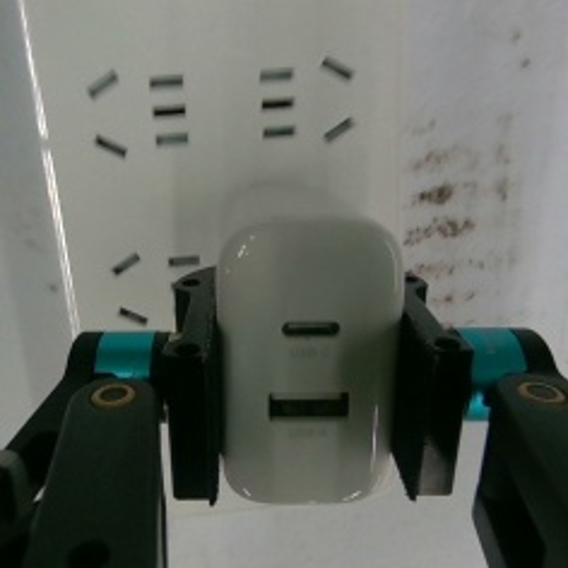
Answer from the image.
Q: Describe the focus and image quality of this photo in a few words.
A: Soft, slightly blurry and low resolution
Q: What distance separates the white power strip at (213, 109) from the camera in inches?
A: 5
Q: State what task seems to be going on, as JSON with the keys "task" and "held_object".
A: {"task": "plugging a charger into or unplugging it from a power strip", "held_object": "white USB charger"}
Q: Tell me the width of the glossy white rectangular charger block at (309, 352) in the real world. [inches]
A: 1
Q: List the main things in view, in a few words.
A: Gripper, white USB charger, white power strip, pale stained surface
